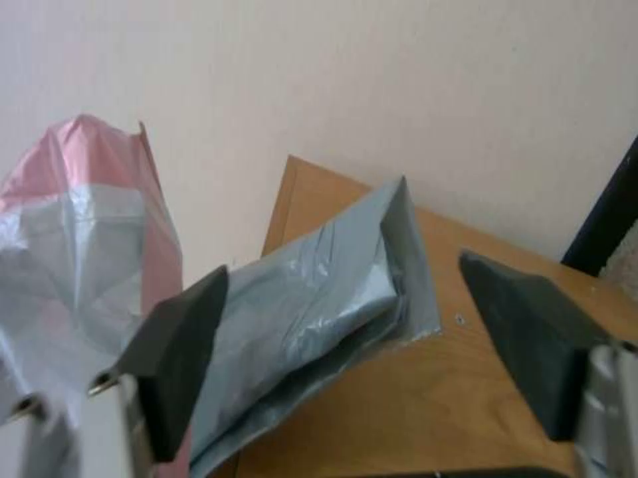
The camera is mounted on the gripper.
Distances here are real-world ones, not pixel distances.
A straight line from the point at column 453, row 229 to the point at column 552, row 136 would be 13 cm long.
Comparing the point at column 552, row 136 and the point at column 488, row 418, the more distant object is the point at column 552, row 136.
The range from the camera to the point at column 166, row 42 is 34 cm.
